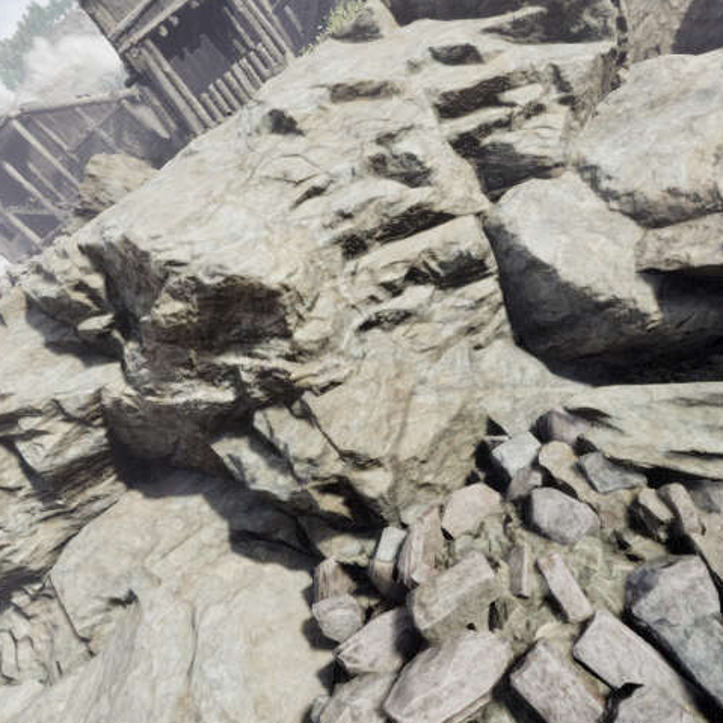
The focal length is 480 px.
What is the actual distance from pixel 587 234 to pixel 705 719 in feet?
19.4

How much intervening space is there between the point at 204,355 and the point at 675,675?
21.7ft

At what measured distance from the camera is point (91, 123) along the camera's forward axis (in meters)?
30.4

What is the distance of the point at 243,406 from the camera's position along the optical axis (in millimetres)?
7410

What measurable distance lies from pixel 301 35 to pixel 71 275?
1787 centimetres

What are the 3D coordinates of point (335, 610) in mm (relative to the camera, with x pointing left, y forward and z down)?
(323, 6173, 3258)

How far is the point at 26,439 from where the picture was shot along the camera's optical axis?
847 centimetres

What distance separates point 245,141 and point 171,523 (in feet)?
22.0

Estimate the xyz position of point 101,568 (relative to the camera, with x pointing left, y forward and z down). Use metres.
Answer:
(4.64, 8.70, 3.73)

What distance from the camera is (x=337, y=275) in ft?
23.9

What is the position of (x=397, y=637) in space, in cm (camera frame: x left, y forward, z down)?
(-43, 542, 320)

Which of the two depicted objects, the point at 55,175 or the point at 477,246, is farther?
the point at 55,175

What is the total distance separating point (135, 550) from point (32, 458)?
7.65ft

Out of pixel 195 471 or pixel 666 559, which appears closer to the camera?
pixel 666 559

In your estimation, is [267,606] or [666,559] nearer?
[666,559]

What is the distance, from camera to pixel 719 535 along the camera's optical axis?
471 cm

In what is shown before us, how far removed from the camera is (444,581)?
5231 millimetres

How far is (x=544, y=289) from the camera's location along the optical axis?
716 centimetres

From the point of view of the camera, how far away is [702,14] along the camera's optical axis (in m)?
11.0

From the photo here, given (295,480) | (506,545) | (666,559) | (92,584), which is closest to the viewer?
(666,559)

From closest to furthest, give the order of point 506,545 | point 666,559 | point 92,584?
point 666,559
point 506,545
point 92,584

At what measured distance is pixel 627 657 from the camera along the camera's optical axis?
4.21 m

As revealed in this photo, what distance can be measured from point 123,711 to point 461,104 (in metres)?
10.4
